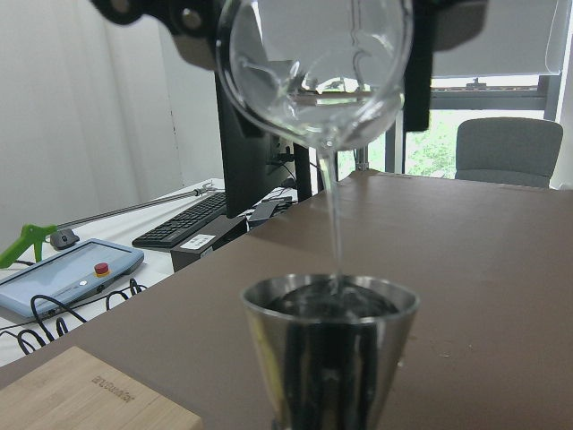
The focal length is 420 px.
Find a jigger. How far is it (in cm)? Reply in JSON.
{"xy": [329, 367], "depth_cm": 9.6}
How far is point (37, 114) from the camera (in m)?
2.354
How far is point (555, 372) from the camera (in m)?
0.476
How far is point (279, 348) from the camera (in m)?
0.098
